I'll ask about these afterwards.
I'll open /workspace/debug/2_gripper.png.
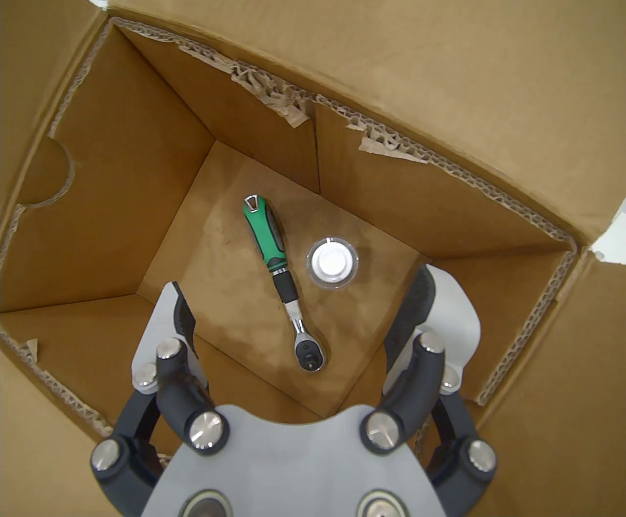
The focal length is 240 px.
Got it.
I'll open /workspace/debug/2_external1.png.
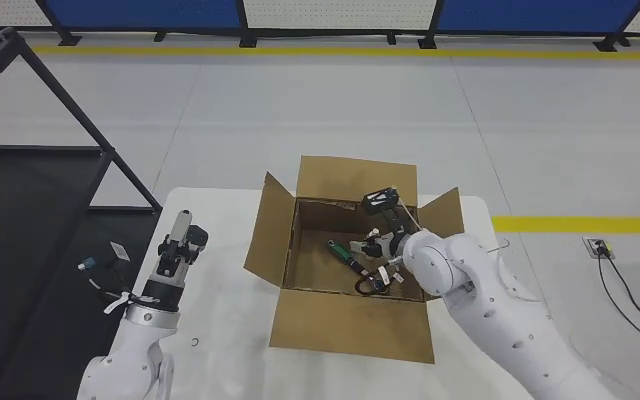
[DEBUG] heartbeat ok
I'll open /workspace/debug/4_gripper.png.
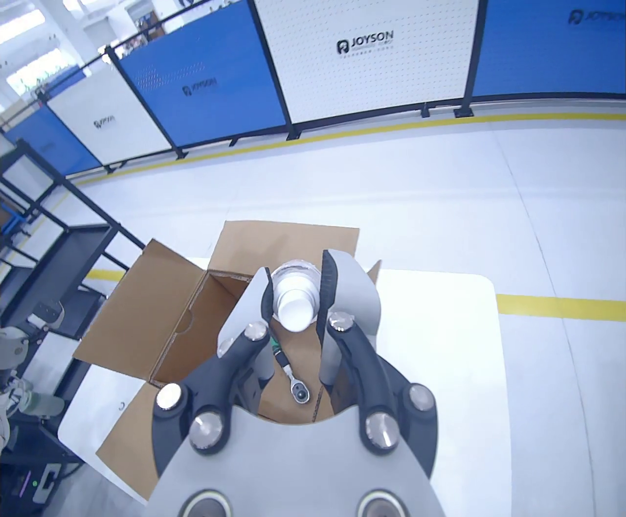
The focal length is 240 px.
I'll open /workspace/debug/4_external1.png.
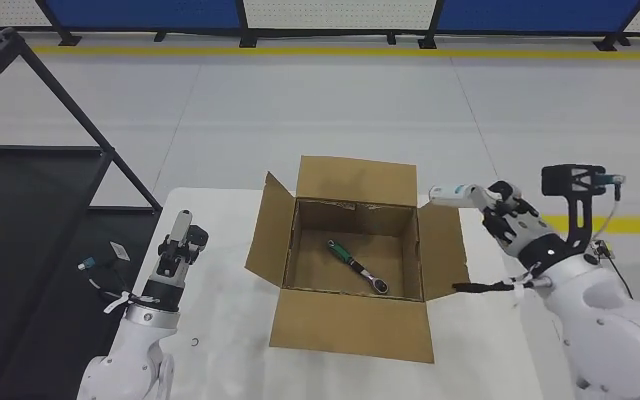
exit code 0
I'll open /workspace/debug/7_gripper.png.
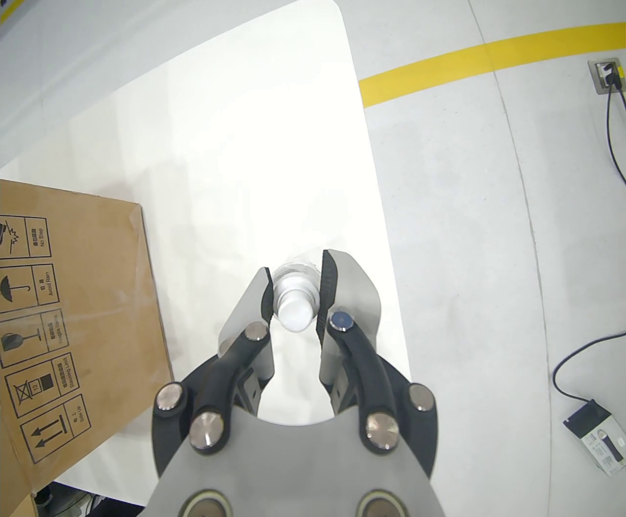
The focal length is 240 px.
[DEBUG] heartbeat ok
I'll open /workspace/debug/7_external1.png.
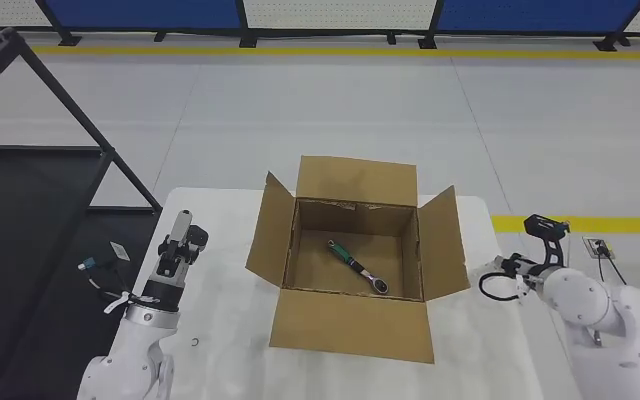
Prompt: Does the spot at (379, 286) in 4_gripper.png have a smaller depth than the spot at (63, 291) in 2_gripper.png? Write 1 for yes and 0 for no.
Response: 0

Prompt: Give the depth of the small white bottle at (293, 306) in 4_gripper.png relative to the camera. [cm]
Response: 14.3 centimeters

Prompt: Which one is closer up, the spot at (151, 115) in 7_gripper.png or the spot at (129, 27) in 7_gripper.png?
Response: the spot at (151, 115) in 7_gripper.png

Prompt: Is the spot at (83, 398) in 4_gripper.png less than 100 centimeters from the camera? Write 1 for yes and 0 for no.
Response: 1

